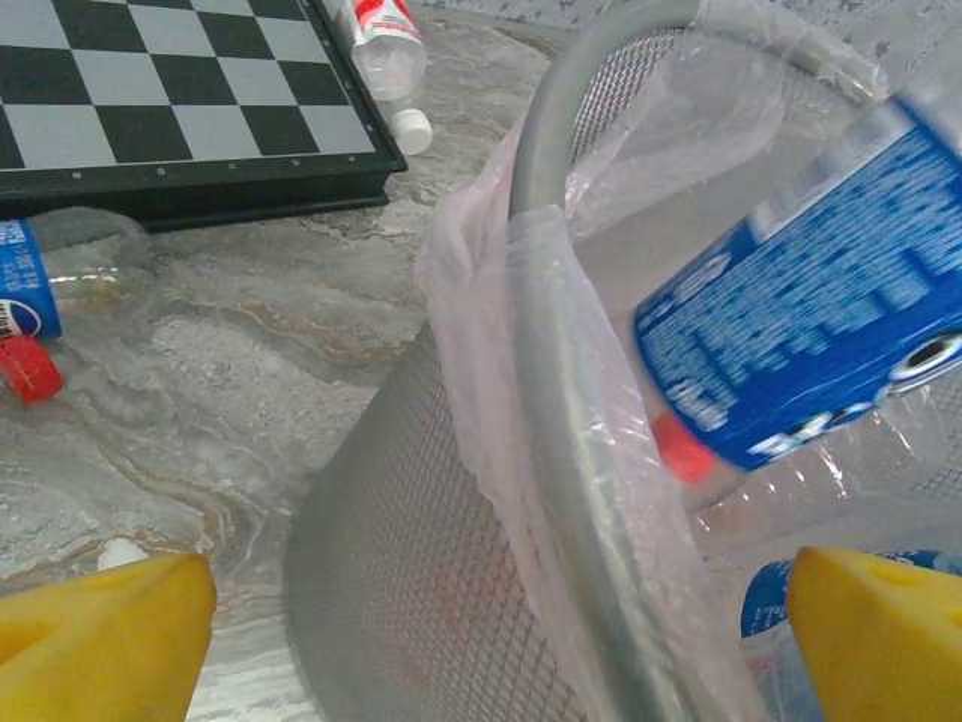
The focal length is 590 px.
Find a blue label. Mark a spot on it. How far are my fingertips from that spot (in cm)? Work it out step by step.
Where the fingertips would meet: at (496, 583), depth ≈ 9.3 cm
Blue label: at (819, 312), depth ≈ 12.9 cm
Ahead = object depth - fingertip depth = 12.9 - 9.3 = 3.6 cm
Right of the fingertips ≈ 7.2 cm
Down from the fingertips ≈ -4.6 cm
Total distance = sqrt(ahead^2 + right^2 + down^2) = sqrt(3.6^2 + 7.2^2 + (-4.6)^2) = 9.3 cm
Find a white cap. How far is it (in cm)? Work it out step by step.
Position in the image: (409, 124)
Edges: (402, 110), (422, 150)
Apparent size = sqrt((422 - 402)^2 + (150 - 110)^2) = 45 px
True size ≈ 3.2 cm
Distance = focal length * true size / apparent size = 590 * 3.2 / 45 = 42.0 cm
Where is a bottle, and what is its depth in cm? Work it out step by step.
Position in the image: (379, 30)
Edges: (365, 80), (424, 50)
Apparent size = sqrt((424 - 365)^2 + (80 - 50)^2) = 66 px
True size ≈ 5.3 cm
Distance = focal length * true size / apparent size = 590 * 5.3 / 66 = 47.4 cm
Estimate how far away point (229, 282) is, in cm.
36.0
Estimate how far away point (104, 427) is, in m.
0.294
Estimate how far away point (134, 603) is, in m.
0.075
